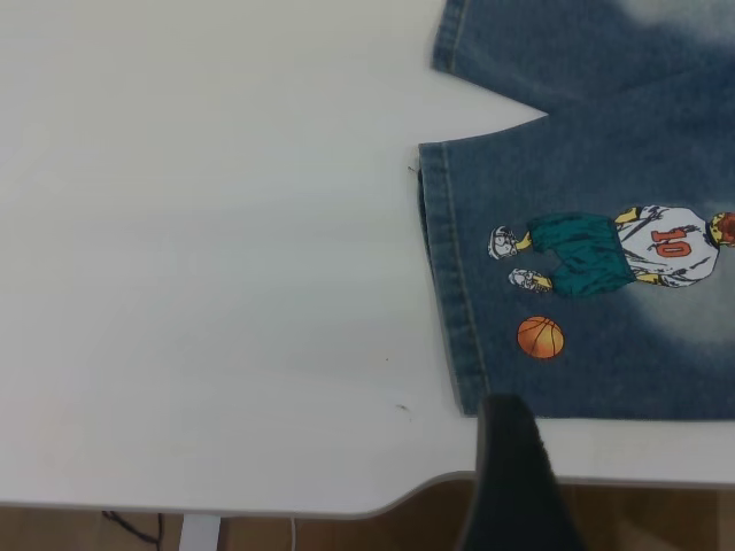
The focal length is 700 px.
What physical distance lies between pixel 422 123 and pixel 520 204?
107 mm

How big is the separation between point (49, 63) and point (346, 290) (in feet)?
1.116

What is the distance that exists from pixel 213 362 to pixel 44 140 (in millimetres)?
243

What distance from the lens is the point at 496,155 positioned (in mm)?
498

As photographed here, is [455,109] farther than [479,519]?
Yes

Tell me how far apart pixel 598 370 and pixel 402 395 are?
0.118 m

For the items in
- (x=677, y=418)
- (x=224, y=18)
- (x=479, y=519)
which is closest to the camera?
(x=479, y=519)

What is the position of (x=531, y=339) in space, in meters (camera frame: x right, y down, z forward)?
(0.095, 0.034, 0.428)

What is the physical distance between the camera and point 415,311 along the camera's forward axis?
45.2 centimetres

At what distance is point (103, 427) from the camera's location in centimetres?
42.5

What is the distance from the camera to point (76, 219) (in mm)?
504

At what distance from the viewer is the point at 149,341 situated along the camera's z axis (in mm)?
452

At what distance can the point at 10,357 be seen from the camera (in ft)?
1.480

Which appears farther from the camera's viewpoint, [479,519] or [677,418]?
[677,418]

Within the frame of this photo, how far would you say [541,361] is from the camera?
423 millimetres

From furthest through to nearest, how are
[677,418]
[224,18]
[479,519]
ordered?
[224,18] → [677,418] → [479,519]

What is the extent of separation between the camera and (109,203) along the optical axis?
509mm

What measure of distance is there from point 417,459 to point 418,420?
0.023 meters

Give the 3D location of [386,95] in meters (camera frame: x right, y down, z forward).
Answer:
(0.009, -0.146, 0.546)

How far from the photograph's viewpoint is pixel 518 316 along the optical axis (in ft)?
1.431

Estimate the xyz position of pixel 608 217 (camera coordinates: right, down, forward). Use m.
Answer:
(0.153, -0.043, 0.465)

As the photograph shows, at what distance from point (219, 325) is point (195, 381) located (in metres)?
0.039
